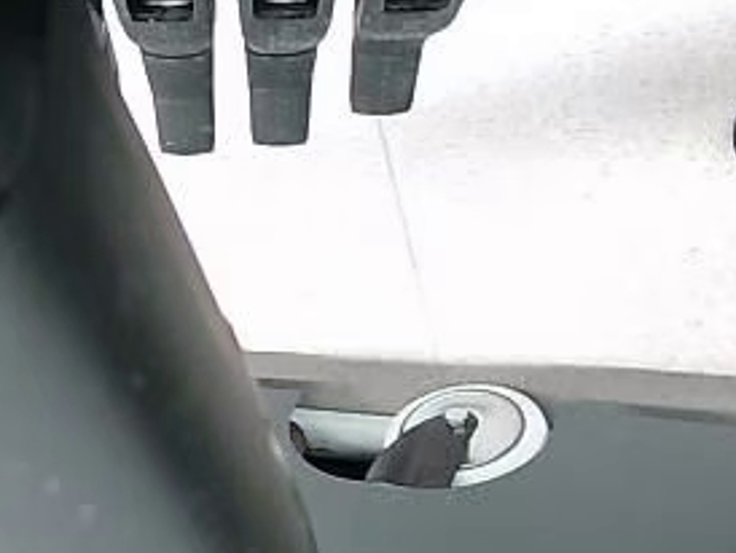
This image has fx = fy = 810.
Tell me whether the spot at pixel column 530, row 135 is closer to the camera than the spot at pixel column 71, row 57.

no

In this image, which is closer: the spot at pixel column 114, row 218 or the spot at pixel column 525, row 20?

the spot at pixel column 114, row 218

Who's farther from the camera here, the spot at pixel column 490, row 127 or the spot at pixel column 114, row 89?

the spot at pixel column 490, row 127

Depth estimate for the spot at pixel column 608, row 95, please. Answer in centimeters. Round it. Don't use digits.

sixty-three centimetres

